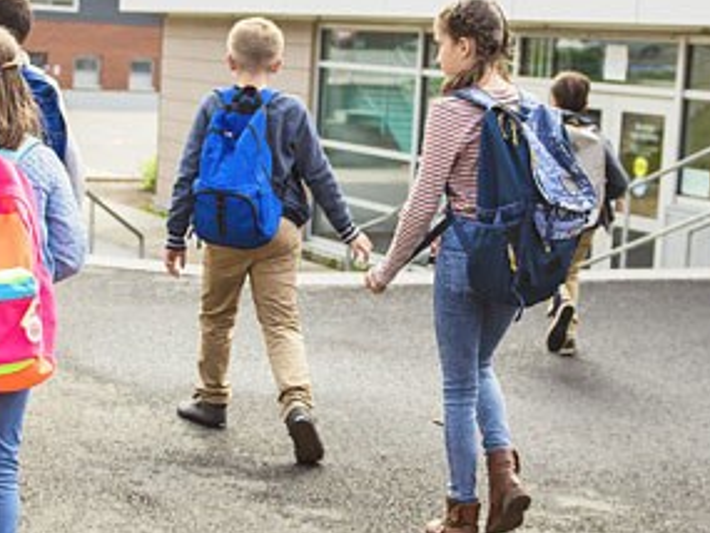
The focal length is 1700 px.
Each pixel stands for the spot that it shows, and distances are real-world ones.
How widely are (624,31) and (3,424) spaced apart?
534 inches

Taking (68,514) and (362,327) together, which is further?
(362,327)

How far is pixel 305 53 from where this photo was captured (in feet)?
73.4

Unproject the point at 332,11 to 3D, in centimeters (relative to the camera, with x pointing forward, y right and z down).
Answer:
(2114, -28, -317)

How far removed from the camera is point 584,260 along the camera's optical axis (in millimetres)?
10519

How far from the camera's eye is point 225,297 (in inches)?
281

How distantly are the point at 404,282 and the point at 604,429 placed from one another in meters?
3.89

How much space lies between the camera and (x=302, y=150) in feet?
22.3

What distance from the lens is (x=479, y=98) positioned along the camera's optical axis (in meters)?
5.47

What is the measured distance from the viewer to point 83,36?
214 ft

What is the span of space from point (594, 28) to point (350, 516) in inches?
482

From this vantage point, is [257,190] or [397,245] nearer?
[397,245]

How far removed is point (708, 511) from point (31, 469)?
2618mm

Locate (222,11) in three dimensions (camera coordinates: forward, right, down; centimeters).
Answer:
(2353, -183, -355)

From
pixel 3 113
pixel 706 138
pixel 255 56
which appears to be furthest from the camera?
pixel 706 138

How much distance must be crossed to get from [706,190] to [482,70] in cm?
1116

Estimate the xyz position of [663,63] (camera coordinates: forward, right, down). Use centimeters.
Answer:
(1701, 304, -201)

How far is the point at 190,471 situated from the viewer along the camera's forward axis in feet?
21.7

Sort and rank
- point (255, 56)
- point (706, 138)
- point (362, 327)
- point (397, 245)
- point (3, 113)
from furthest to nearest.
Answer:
1. point (706, 138)
2. point (362, 327)
3. point (255, 56)
4. point (397, 245)
5. point (3, 113)

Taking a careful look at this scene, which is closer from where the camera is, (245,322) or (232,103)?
(232,103)

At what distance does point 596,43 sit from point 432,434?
430 inches

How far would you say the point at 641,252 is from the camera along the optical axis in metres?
17.2

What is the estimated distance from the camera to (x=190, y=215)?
698 centimetres
